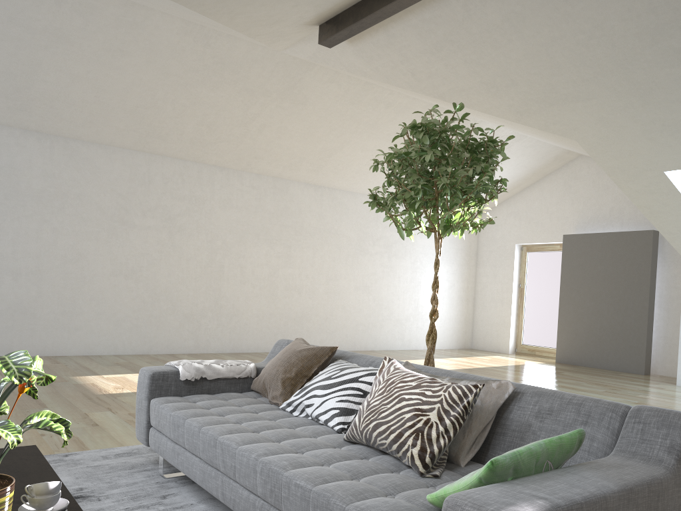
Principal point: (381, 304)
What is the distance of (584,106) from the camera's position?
5757 mm

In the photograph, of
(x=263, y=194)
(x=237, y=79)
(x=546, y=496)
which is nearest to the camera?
(x=546, y=496)

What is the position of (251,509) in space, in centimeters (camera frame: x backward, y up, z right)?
(-210, -73, -46)

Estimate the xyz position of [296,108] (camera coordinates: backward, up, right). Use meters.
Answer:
(-7.74, 2.56, -1.12)

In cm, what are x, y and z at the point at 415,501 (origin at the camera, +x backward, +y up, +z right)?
(-170, -57, 10)

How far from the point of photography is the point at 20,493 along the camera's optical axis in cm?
180

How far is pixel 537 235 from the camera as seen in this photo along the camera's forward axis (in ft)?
36.5

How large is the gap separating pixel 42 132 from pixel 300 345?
603cm

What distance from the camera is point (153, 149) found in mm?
8026

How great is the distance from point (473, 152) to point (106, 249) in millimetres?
6213

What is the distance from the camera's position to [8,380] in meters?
1.61

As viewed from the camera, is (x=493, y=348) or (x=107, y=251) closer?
(x=107, y=251)

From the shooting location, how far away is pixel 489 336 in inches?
471

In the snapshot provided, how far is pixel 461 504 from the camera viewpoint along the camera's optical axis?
1.33 metres

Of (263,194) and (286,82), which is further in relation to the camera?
(263,194)

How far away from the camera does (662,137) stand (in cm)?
578

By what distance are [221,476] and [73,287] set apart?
6294 millimetres

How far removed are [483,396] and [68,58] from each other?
6.20m

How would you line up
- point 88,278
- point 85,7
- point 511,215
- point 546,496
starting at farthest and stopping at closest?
point 511,215, point 88,278, point 85,7, point 546,496

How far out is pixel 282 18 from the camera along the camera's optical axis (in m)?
5.30

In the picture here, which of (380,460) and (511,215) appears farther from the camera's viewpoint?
(511,215)

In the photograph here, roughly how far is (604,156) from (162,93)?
5.13 m

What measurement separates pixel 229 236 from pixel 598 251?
595 cm
